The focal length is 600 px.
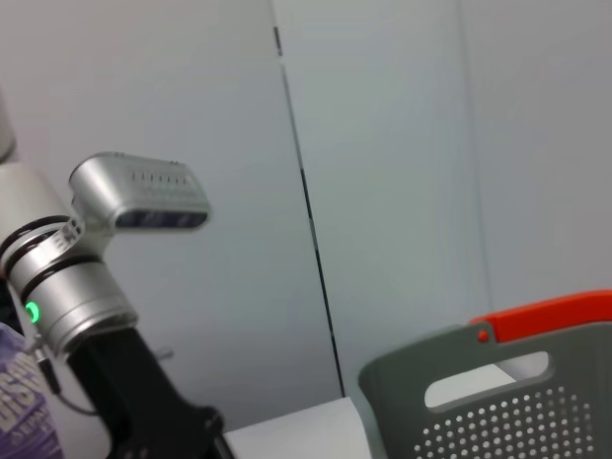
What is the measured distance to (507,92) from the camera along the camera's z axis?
68.8 cm

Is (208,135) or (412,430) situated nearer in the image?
(412,430)

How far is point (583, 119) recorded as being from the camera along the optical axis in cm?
60.7

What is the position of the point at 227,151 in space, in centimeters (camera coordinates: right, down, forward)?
(-9.8, -9.7, 74.8)

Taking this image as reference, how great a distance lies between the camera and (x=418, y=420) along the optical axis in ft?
1.56

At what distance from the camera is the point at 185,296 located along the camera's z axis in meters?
0.79

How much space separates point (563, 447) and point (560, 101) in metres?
0.34

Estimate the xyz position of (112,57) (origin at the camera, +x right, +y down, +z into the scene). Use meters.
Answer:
(-0.225, -0.199, 0.702)

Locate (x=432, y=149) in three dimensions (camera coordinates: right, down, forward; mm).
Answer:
(164, -104, 776)

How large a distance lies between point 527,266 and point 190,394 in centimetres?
47.2

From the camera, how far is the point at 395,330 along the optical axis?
83.8 cm

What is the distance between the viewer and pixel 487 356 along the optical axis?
0.48m

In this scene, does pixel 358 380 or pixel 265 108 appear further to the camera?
pixel 265 108

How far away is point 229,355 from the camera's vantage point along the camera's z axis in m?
0.81

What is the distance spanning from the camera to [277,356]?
0.82 meters

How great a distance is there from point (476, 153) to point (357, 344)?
30.5 centimetres

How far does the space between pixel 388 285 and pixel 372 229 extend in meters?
0.08

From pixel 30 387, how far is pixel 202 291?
0.57 meters

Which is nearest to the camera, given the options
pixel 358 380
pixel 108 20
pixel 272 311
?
pixel 358 380

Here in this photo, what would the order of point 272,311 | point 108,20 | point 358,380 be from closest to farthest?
point 358,380
point 108,20
point 272,311

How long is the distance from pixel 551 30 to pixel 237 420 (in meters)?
0.62

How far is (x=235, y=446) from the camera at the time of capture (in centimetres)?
72.1
